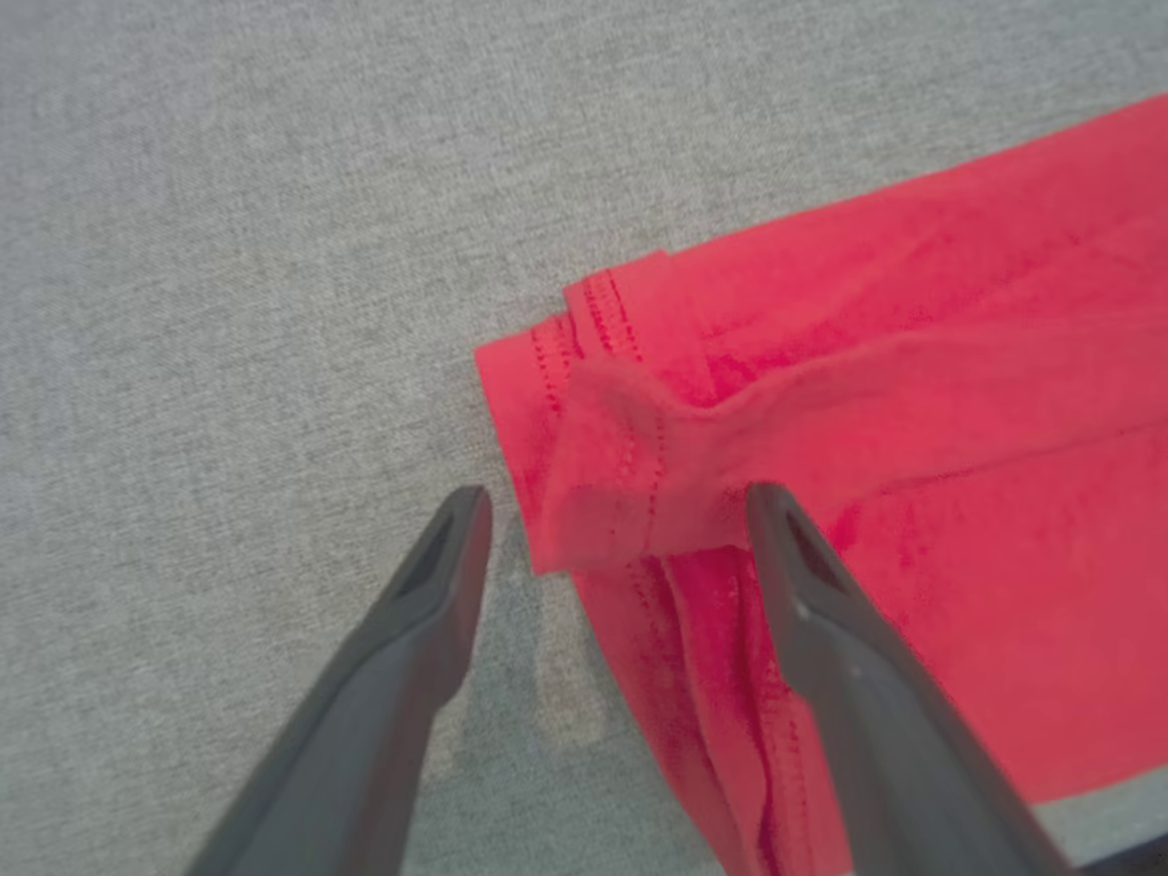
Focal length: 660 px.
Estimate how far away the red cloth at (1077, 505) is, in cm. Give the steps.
True size ≈ 12.9 cm
Opposite edges: (972, 164), (1158, 764)
Size in the image = √((1158 - 972)² + (764 - 164)²) = 628 px
Distance = focal length × true size / size in the image = 660 × 12.9 / 628 = 13.6 cm
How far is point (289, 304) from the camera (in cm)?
14.2
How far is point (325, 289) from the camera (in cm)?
14.2
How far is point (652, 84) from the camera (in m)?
0.15
